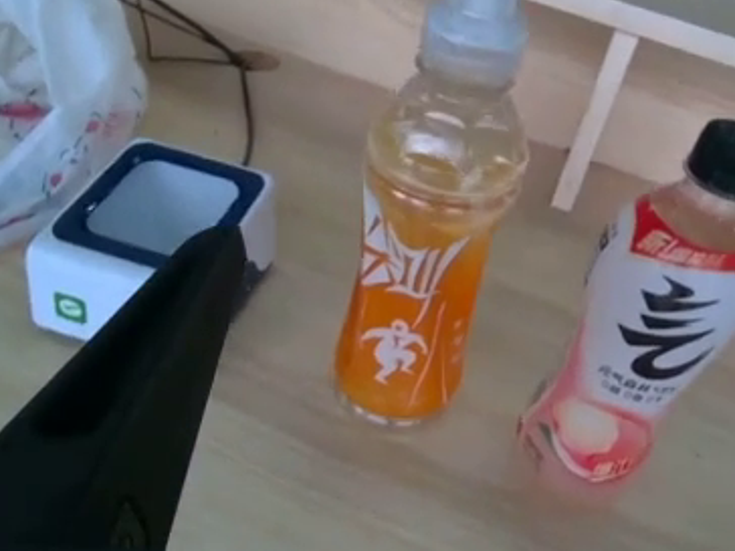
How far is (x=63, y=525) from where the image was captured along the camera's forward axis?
0.070m

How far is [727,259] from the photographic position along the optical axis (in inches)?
8.42

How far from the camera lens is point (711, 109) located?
0.537 m

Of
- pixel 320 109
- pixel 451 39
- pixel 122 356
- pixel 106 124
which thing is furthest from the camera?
pixel 320 109

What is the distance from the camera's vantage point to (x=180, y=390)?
98mm

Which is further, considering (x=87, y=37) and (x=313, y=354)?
(x=87, y=37)

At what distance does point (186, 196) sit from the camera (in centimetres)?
40.0

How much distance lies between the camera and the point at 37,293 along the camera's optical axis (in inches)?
14.63

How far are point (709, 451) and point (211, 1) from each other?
2.081ft

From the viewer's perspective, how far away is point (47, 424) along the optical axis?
8.2 cm

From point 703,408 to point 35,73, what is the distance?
0.582m

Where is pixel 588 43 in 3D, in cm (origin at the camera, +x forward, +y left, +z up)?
(54.8, -19.1, 20.2)

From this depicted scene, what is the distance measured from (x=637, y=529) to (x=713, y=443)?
0.089m

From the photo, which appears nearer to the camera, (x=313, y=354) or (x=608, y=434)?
(x=608, y=434)

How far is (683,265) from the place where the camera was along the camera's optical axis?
8.62 inches

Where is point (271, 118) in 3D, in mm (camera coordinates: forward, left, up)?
(605, 83, 141)

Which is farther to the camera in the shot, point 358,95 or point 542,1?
point 358,95

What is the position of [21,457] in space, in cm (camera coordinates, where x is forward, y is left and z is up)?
(7.7, 3.7, -2.0)

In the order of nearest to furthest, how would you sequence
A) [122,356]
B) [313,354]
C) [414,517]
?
[122,356] < [414,517] < [313,354]

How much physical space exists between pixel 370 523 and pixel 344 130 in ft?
1.216

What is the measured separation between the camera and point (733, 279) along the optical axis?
0.214 m

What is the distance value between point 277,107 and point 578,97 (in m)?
0.276

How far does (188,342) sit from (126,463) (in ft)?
0.072
